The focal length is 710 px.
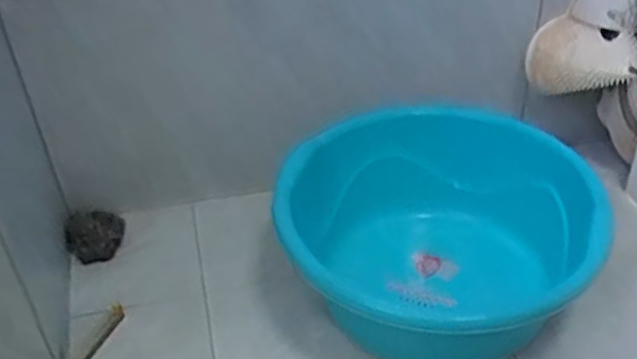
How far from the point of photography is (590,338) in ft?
3.13

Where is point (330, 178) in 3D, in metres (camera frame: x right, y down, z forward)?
(0.020, -0.001, 1.078)

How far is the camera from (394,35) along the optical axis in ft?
3.99

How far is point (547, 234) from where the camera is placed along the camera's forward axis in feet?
3.36

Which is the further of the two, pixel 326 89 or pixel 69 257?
pixel 326 89

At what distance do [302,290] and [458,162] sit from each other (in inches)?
12.55

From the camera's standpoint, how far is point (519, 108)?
1.30m

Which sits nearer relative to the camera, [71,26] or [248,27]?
[71,26]

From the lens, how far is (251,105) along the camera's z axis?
1261 millimetres

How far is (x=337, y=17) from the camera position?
1.16 m

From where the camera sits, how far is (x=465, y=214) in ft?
3.62

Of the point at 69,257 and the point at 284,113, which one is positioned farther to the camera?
the point at 284,113

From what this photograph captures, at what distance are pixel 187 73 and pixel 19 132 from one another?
0.30 meters

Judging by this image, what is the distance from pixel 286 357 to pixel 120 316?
240 millimetres

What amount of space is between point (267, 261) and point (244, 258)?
0.04m

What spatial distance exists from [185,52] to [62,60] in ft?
0.59

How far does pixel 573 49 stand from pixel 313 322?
2.059 feet

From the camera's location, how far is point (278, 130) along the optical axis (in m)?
1.30

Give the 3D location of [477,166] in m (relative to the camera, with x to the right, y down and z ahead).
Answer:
(0.254, -0.022, 1.109)

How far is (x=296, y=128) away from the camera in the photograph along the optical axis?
1.29 m

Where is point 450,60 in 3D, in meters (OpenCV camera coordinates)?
(0.234, -0.209, 1.244)
